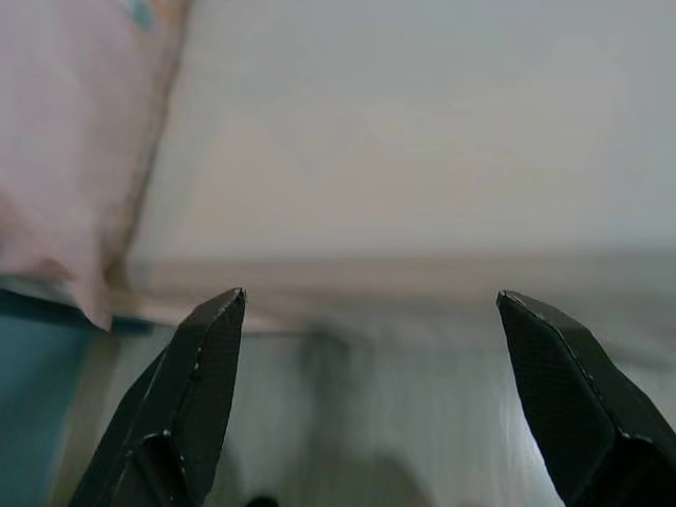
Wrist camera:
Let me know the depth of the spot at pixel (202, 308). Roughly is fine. 10 centimetres
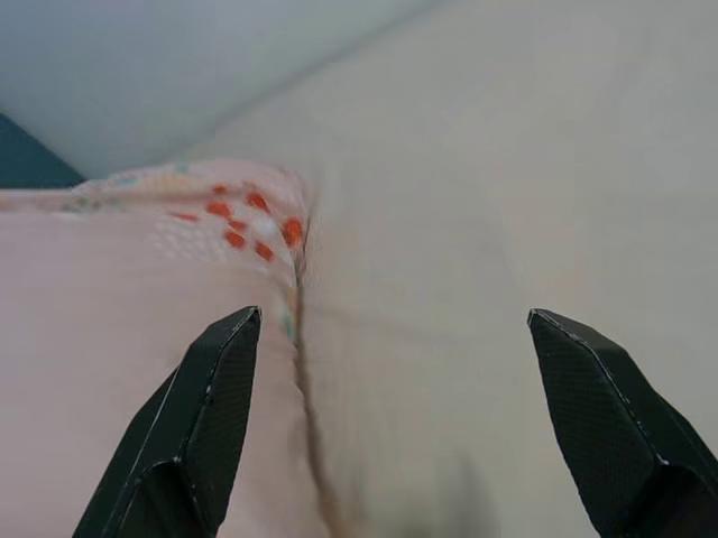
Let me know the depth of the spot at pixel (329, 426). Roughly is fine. 38 centimetres
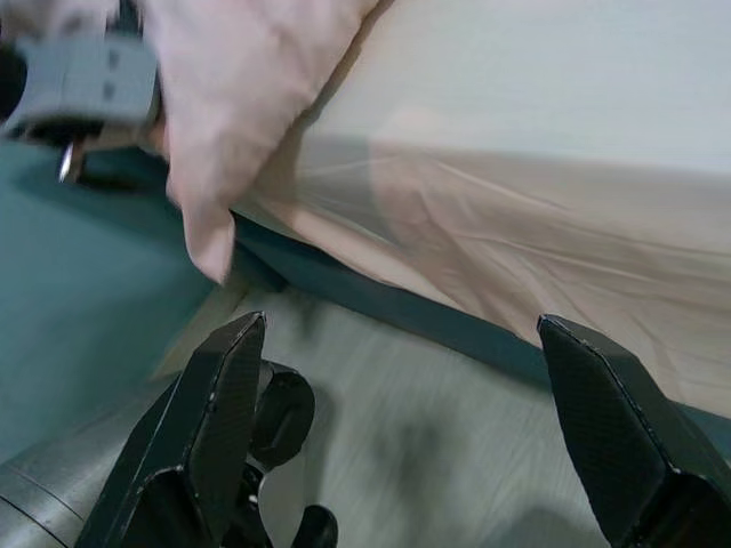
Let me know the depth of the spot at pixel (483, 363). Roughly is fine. 63 centimetres
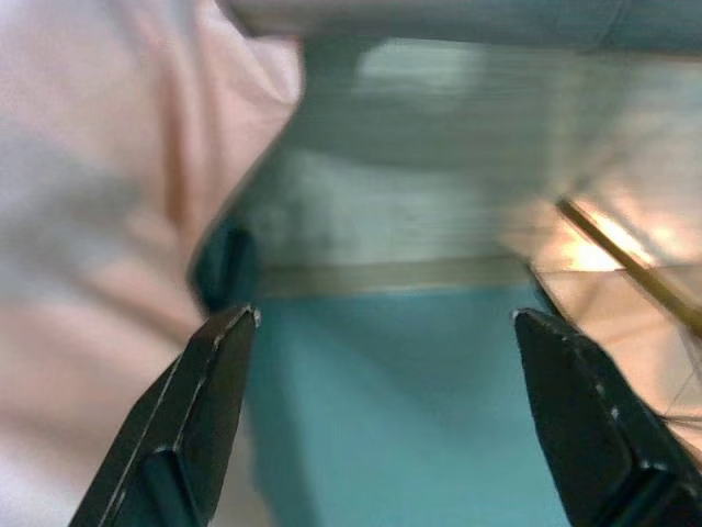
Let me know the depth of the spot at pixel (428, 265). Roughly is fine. 86 centimetres
